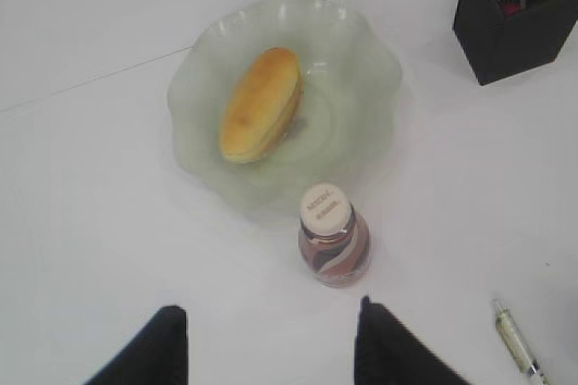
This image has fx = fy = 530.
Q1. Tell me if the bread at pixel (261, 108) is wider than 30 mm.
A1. yes

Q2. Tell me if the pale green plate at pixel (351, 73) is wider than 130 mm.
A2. yes

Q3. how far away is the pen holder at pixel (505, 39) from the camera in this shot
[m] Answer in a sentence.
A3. The pen holder at pixel (505, 39) sits 0.447 m from the camera.

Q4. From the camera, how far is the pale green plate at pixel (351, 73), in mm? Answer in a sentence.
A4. The range from the camera to the pale green plate at pixel (351, 73) is 523 mm.

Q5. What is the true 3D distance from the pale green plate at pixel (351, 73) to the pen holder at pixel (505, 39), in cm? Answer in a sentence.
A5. A straight line from the pale green plate at pixel (351, 73) to the pen holder at pixel (505, 39) would be 13.8 cm long.

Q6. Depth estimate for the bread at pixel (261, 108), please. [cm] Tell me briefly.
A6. The bread at pixel (261, 108) sits 48.2 cm from the camera.

